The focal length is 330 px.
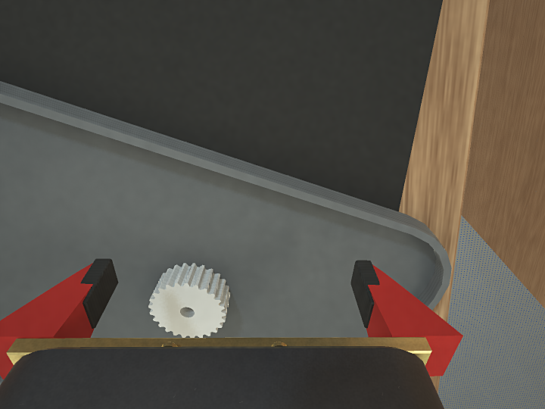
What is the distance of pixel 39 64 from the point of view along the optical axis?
0.158 metres

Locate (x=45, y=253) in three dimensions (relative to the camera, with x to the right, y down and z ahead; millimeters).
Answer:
(-143, 31, 209)

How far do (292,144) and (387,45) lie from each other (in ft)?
0.203

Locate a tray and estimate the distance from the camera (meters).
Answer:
(188,221), 0.194 meters

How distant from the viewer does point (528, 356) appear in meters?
1.278

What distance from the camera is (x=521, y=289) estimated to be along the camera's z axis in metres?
1.119

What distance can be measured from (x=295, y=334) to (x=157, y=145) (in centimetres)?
16.0

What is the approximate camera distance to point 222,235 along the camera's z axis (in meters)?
0.197

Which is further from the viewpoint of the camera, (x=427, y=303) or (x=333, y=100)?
(x=427, y=303)

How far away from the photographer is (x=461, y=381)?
4.483ft

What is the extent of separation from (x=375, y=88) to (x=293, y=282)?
0.406ft

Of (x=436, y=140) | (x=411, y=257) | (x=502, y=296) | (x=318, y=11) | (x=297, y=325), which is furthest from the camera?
(x=502, y=296)

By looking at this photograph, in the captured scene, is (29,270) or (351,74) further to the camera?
(29,270)

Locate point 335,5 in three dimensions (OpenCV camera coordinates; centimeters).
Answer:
(2.7, -8.4, 14.1)

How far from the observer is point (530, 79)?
0.580 m

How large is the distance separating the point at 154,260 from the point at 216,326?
0.057 m

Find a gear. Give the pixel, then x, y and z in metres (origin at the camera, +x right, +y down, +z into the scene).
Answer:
(193, 295), at (-0.047, 0.054, 0.197)

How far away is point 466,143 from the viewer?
169mm

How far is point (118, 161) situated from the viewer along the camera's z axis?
0.177m
